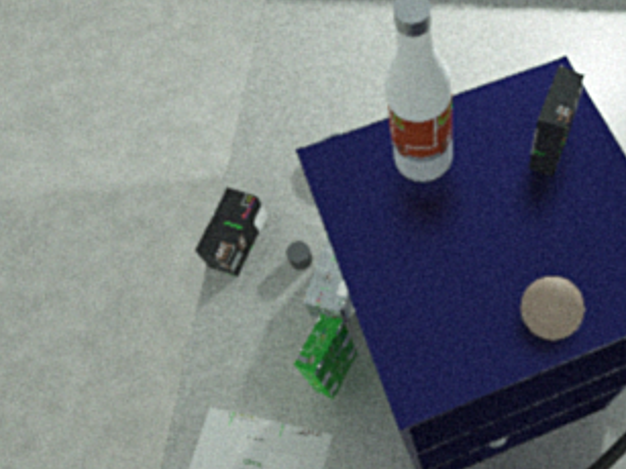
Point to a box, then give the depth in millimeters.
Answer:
(327, 355), 1096 millimeters

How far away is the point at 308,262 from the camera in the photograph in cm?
132.7

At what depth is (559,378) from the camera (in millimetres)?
827

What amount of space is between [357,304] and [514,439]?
0.58 meters

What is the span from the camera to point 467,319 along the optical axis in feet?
2.27

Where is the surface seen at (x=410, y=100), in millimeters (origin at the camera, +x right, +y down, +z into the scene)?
(84, -116, 631)

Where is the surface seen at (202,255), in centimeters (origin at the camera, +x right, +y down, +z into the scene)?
(-18.4, 3.6, 131.5)

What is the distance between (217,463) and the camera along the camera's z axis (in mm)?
1233

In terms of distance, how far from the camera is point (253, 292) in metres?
1.34

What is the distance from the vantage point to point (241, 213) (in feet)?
4.33

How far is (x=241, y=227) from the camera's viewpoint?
1307 mm

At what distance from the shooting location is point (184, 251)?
7.886ft
